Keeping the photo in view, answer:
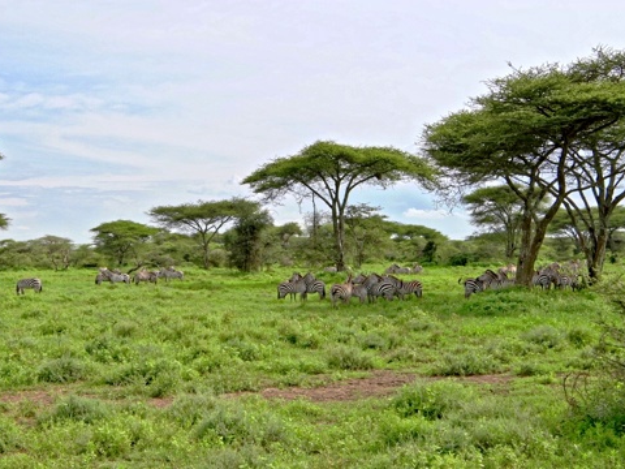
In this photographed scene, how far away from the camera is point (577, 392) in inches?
261

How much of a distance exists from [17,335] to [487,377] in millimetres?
9119

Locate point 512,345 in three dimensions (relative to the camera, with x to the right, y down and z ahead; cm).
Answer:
(339, 189, 1054)

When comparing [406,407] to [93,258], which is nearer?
[406,407]

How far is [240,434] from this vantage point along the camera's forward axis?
5976mm

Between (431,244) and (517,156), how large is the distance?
30.4 metres

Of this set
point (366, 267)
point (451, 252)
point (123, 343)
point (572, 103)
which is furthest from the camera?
point (451, 252)

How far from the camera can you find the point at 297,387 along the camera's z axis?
8400 millimetres

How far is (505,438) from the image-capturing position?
5571mm

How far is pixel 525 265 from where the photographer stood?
65.4 ft

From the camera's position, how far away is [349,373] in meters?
9.17

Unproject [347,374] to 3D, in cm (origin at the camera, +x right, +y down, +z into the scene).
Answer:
(51, 208, 906)

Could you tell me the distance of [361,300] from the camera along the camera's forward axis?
18.4 metres

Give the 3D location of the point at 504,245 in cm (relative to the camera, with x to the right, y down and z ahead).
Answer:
(1538, 89, 4976)

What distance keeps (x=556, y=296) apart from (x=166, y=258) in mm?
35710

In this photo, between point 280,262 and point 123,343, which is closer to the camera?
point 123,343

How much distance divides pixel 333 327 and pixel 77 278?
23987 millimetres

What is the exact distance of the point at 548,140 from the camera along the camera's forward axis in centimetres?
1901

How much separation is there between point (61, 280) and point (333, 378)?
25.7m

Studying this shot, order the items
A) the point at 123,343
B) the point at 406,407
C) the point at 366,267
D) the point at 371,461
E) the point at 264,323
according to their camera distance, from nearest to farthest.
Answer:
the point at 371,461, the point at 406,407, the point at 123,343, the point at 264,323, the point at 366,267

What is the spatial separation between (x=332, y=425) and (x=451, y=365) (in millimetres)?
3177

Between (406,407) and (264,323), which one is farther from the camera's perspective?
(264,323)

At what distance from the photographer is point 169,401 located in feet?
24.8
